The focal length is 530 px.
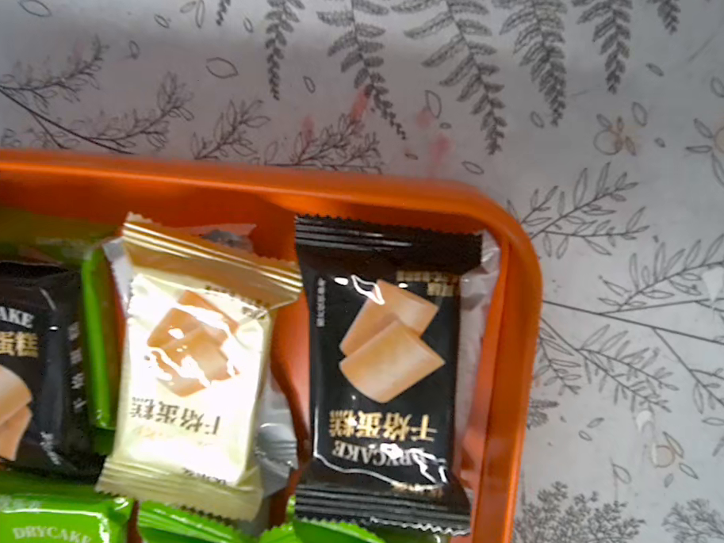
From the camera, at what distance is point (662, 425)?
178 millimetres

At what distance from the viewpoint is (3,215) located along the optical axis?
0.583 ft

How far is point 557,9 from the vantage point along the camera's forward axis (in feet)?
0.518

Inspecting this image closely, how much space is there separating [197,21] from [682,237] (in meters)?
0.164

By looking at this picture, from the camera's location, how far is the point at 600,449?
0.182 meters

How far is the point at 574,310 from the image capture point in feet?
0.572

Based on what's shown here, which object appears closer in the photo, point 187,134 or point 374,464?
point 374,464

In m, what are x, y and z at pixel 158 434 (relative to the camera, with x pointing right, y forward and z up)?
(-0.064, 0.166, -0.048)

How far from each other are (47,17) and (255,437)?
0.146 meters

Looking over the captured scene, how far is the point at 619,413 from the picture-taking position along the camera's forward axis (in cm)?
17.9

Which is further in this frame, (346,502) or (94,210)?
(94,210)

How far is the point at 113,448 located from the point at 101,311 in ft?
0.137

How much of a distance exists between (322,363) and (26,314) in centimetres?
9.3

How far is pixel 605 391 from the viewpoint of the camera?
0.584 ft

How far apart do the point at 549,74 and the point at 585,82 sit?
0.41 inches

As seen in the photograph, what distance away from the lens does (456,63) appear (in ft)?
0.538

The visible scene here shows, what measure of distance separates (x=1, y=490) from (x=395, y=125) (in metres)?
0.171

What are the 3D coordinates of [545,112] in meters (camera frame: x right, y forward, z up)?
(0.055, 0.164, 0.045)

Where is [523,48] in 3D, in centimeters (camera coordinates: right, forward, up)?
(4.8, 16.1, 6.2)

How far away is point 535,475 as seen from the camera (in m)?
0.186
